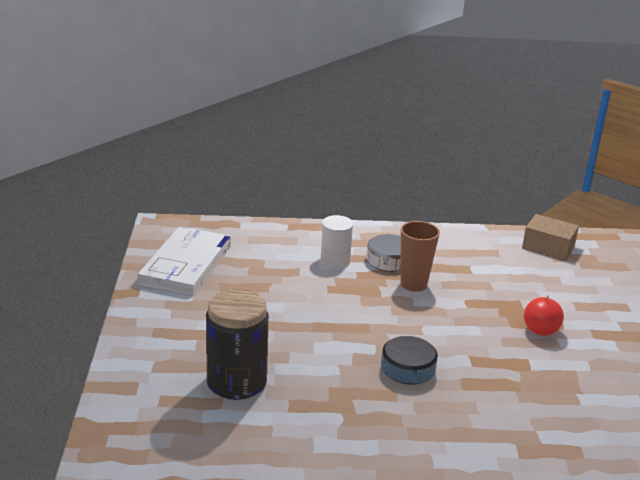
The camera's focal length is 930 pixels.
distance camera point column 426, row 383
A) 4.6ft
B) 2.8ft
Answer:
A
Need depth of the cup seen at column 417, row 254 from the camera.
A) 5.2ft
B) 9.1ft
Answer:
A
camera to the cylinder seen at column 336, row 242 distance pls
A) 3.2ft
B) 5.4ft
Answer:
B
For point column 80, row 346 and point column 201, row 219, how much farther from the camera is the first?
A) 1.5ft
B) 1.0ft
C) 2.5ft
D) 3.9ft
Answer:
D
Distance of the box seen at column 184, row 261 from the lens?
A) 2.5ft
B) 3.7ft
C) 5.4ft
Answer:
C
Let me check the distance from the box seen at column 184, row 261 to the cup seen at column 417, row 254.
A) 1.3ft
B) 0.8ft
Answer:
A
